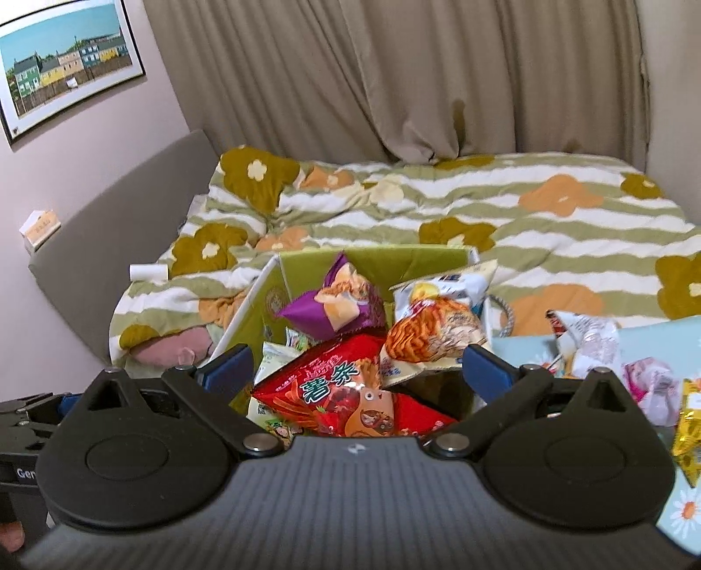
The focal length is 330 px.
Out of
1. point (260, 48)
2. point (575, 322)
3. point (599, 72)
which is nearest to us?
point (575, 322)

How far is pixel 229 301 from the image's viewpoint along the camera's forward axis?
2.769ft

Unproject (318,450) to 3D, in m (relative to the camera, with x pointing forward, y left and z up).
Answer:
(0.055, 0.007, -0.034)

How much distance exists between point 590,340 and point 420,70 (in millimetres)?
1183

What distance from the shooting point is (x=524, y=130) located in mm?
1198

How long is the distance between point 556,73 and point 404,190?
85.2cm

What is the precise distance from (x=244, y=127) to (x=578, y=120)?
154.7 centimetres

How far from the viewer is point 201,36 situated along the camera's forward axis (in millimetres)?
1124

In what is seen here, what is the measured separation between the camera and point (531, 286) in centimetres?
66.8

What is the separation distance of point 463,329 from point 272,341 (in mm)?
242

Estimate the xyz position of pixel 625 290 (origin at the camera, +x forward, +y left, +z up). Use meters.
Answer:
(0.561, -0.626, -0.043)

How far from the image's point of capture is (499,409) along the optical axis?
68 millimetres

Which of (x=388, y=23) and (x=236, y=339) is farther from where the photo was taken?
(x=388, y=23)

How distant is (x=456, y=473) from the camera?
0.048 meters

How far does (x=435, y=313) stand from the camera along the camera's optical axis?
25.8 cm

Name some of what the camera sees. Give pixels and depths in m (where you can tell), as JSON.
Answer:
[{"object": "flowered quilt", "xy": [482, 219], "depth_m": 0.887}, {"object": "yellow packet", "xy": [690, 439]}, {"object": "light blue cloth", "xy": [657, 338]}, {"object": "red chips bag", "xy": [346, 390], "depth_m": 0.205}, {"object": "purple bag", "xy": [342, 303], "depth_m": 0.312}, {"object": "orange-and-white bag", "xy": [434, 329], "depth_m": 0.250}]

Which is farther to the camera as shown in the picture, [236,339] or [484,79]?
[484,79]

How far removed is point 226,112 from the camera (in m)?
1.398
